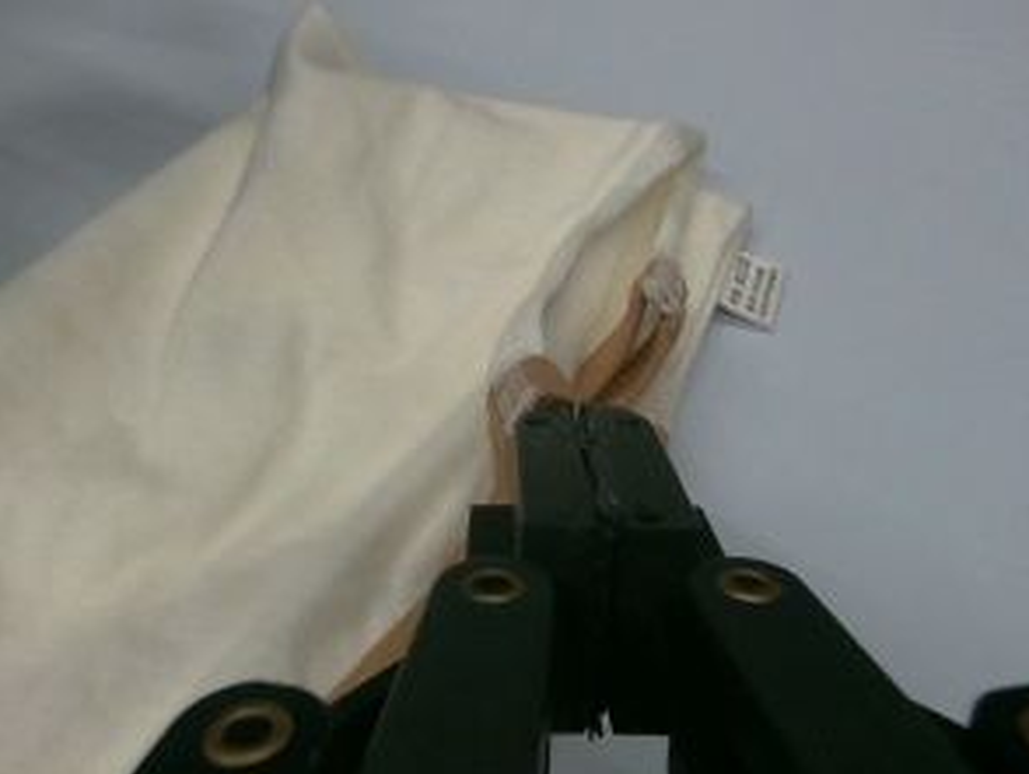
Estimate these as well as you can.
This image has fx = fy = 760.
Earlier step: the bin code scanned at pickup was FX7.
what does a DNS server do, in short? translates domain names into IP addresses
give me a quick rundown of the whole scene A cream fabric item, possibly a bag, lies wrinkled on a plain pale bluish-grey surface. A black two-jaw gripper comes in from the bottom and is at the tan straps near the item's open edge. A small white printed tag sticks out on the right side.
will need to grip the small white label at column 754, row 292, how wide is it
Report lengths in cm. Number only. 1.3
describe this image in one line A black gripper is closed on the tan strap of a cream cloth item lying on a pale surface.
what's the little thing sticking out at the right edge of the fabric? a small white tag with printed text
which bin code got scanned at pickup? The bin code scanned at pickup was FX7.
